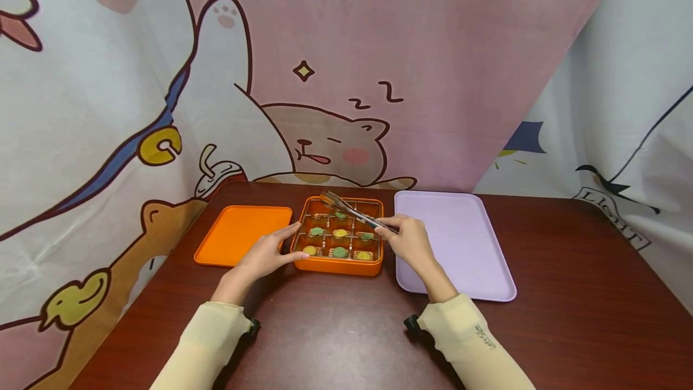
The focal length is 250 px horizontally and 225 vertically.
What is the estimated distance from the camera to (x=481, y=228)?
1.928ft

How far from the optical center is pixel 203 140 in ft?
2.081

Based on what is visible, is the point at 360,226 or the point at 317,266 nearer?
the point at 317,266

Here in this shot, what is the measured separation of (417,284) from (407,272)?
2.9 cm

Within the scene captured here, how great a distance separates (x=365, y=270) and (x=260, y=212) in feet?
1.031

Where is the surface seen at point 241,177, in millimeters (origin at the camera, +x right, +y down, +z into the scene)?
(-296, -63, 767)

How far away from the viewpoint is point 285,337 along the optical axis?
1.422 feet

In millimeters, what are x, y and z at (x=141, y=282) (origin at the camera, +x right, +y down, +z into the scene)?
(-398, 191, 512)

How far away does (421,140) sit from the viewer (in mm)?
560

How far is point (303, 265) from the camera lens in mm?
527

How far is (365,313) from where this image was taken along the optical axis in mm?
460

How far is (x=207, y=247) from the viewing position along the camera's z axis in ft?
1.860

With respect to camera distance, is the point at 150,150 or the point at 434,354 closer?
the point at 434,354

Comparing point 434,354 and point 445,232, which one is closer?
point 434,354

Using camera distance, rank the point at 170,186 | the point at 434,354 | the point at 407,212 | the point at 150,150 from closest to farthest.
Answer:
the point at 434,354 → the point at 150,150 → the point at 170,186 → the point at 407,212

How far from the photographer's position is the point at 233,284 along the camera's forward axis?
0.402 metres

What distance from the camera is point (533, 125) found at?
1.620ft

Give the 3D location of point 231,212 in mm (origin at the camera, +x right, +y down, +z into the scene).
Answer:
(-272, 46, 641)

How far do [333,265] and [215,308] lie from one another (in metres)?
0.212

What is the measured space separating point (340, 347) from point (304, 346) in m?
0.061

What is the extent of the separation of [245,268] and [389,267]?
0.280 m

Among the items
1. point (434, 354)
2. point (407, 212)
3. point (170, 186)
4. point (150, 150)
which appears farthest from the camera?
point (407, 212)

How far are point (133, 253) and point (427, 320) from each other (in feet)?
1.796
